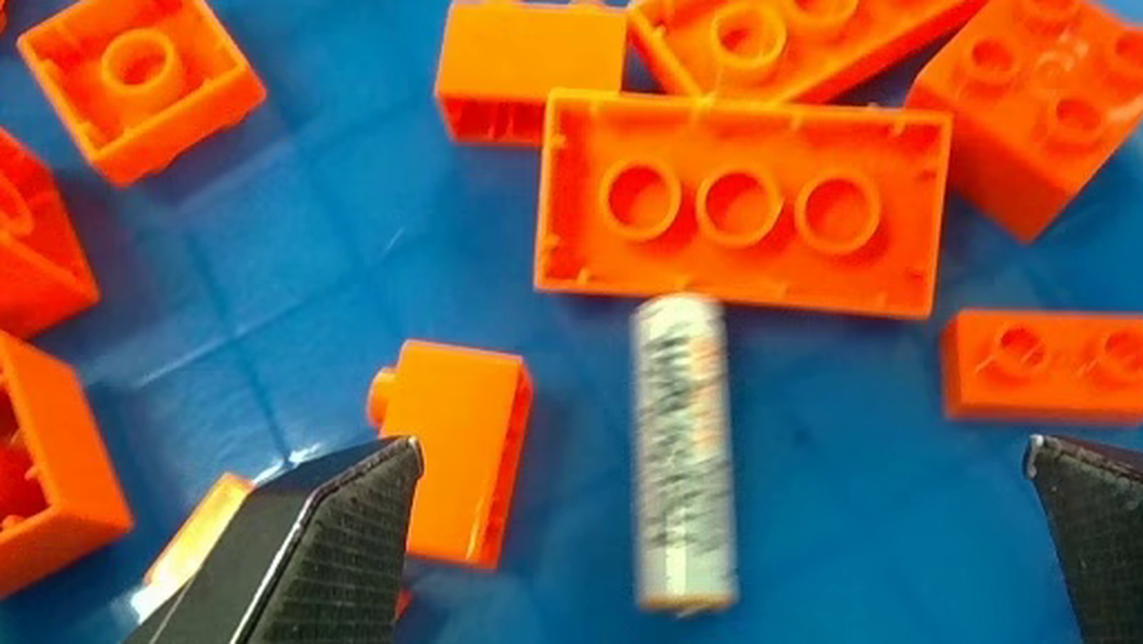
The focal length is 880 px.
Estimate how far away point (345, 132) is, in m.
0.156
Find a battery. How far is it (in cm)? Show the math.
Pixel: (680, 336)
Edge pixels: (682, 294), (686, 611)
Span in the image = sqrt((686 - 682)**2 + (611 - 294)**2) = 317 px
Real span ~ 4.6 cm
Depth = focal length * real span / span in the image = 880 * 4.6 / 317 = 12.8 cm
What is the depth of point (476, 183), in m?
0.151
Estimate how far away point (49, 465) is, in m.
0.119
